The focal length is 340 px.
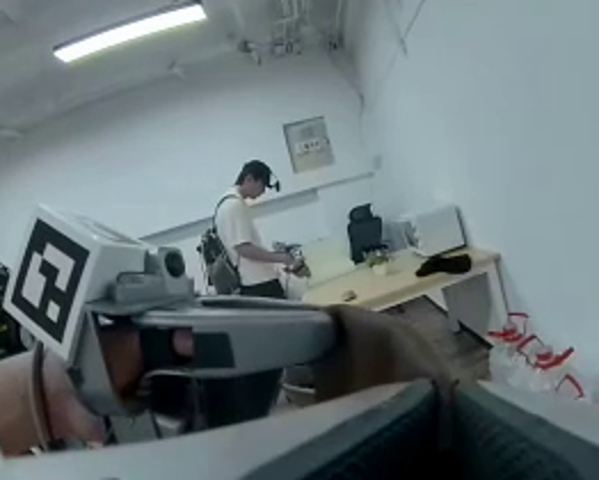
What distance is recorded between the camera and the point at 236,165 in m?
4.036

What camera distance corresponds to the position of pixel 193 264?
4.202 meters

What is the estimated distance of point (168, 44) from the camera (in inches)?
135.90

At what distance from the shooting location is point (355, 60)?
3472 millimetres

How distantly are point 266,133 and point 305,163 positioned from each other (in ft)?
1.812

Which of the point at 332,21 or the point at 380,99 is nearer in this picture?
the point at 380,99

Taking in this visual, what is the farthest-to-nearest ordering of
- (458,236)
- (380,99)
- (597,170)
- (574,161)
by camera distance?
(380,99)
(458,236)
(574,161)
(597,170)

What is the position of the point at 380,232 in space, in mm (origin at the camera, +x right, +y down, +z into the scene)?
(813, -78, 3506)

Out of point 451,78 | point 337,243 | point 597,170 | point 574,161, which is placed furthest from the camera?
point 337,243

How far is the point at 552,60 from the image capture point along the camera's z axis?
2.421 ft

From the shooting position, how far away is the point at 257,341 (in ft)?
0.599

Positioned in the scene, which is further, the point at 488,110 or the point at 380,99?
the point at 380,99

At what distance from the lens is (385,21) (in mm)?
2191

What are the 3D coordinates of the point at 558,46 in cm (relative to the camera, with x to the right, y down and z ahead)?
(68.5, -56.1, 69.0)

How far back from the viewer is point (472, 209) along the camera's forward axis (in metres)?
1.642

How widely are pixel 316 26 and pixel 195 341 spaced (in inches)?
159.43

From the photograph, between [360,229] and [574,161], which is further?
[360,229]

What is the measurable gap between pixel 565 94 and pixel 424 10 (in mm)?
1148

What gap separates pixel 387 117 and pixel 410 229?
1.308 metres

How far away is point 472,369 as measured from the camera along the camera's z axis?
1.923 m

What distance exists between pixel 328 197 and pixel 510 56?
3.112 meters

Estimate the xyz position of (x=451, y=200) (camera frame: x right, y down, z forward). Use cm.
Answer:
(87.8, -23.5, 189.1)

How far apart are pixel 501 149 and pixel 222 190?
333.9 centimetres
